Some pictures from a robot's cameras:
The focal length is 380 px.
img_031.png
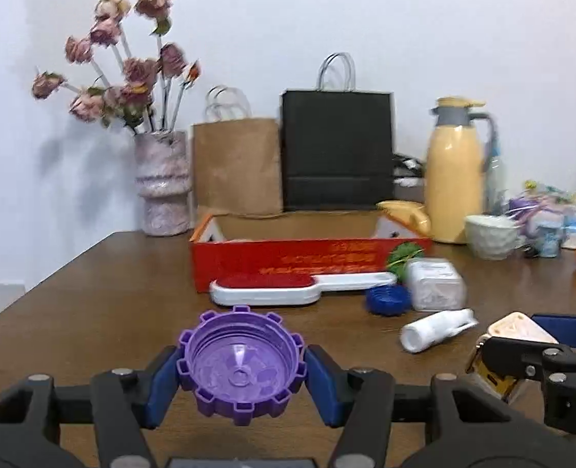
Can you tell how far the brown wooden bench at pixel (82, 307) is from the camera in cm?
~44.0 centimeters.
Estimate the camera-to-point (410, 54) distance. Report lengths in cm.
~90.3 centimeters.
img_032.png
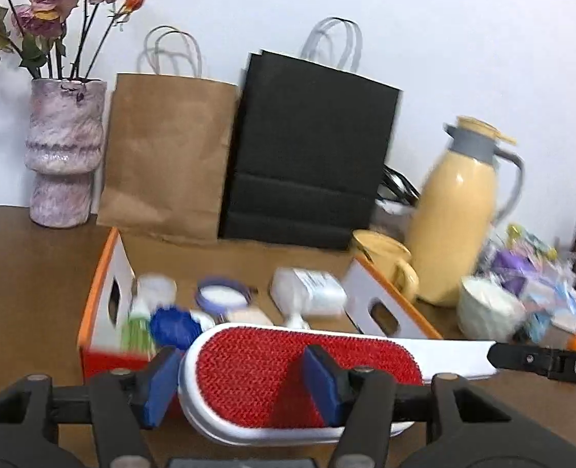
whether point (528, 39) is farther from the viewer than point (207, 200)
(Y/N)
Y.
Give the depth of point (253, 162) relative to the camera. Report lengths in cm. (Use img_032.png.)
~58.8 centimeters.
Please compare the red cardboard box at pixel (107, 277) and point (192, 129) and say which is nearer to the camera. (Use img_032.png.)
The red cardboard box at pixel (107, 277).
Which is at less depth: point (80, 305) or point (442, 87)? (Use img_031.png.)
Point (80, 305).
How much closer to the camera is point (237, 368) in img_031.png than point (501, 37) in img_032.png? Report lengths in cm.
57.4 centimeters.
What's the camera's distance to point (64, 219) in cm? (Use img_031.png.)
~92.1 centimeters.
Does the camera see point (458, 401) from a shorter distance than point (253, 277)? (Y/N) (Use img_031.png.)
Y.
